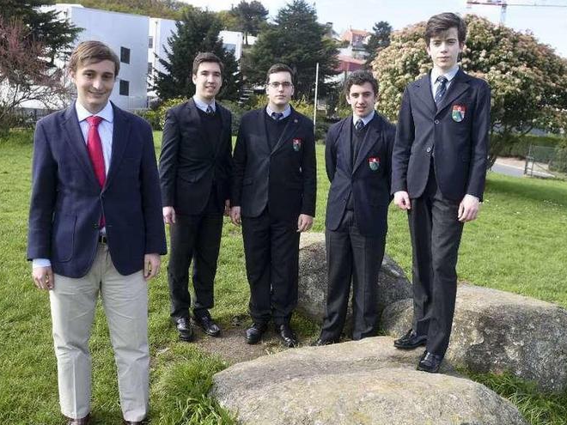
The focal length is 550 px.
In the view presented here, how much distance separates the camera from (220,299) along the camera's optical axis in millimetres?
5203

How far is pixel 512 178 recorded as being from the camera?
19057 mm

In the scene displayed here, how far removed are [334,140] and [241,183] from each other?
0.79m

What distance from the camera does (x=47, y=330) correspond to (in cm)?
434

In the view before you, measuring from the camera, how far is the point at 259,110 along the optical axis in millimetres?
4245

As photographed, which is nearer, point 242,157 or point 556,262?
point 242,157

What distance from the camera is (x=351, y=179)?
13.1ft

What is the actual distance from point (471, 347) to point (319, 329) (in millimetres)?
1374

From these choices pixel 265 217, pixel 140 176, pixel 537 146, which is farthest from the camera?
pixel 537 146

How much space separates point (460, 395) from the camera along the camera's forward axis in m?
2.53

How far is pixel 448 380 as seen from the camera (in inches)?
107

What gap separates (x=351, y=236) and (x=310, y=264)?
0.88m

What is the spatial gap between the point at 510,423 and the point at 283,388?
109cm

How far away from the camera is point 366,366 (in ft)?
10.8

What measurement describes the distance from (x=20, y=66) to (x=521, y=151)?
97.0 feet

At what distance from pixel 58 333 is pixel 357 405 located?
158 centimetres

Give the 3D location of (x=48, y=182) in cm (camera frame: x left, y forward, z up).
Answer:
(116, 276, 15)

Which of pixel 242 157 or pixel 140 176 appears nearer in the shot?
pixel 140 176

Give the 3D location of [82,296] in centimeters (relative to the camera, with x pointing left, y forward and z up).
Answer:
(104, 289, -44)

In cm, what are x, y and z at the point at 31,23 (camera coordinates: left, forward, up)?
(1092, 2431, 820)

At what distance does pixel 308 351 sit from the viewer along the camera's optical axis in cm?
355

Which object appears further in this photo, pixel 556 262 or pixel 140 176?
pixel 556 262

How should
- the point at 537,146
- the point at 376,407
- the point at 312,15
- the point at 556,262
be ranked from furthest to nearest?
the point at 312,15, the point at 537,146, the point at 556,262, the point at 376,407
